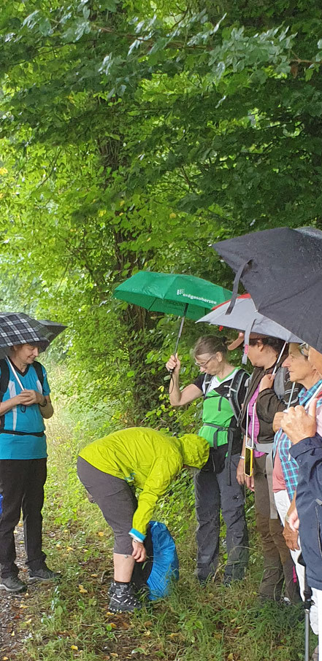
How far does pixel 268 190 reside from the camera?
190 inches

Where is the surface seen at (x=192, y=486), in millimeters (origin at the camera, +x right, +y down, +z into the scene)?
(301, 1497, 7918)

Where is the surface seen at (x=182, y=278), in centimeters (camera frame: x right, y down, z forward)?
(15, -35, 612)

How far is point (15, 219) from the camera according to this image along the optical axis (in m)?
10.0

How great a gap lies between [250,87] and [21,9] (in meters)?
2.63

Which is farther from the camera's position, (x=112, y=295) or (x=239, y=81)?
(x=112, y=295)

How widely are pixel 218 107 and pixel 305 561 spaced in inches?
102

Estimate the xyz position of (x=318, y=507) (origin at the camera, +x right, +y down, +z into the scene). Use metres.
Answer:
(0.57, 0.65, 3.03)

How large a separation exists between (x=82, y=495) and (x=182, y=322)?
3.65 m

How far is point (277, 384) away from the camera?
17.1ft

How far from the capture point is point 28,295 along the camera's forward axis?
11.4 m

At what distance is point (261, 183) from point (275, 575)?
103 inches

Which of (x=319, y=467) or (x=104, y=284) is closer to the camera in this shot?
(x=319, y=467)

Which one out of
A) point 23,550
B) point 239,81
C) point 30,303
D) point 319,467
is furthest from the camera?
point 30,303

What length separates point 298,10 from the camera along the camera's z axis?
4.85 m

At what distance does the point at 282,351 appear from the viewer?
5133mm

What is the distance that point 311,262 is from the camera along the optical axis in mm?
3169

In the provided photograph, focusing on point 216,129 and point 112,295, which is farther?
point 112,295

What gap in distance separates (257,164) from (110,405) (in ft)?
21.4

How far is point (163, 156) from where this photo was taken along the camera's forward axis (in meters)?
5.76

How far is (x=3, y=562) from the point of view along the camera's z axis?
20.5 feet

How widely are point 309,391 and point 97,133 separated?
2.22 metres

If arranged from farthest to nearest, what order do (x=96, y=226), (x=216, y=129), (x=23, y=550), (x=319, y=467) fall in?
(x=96, y=226) > (x=23, y=550) > (x=216, y=129) > (x=319, y=467)
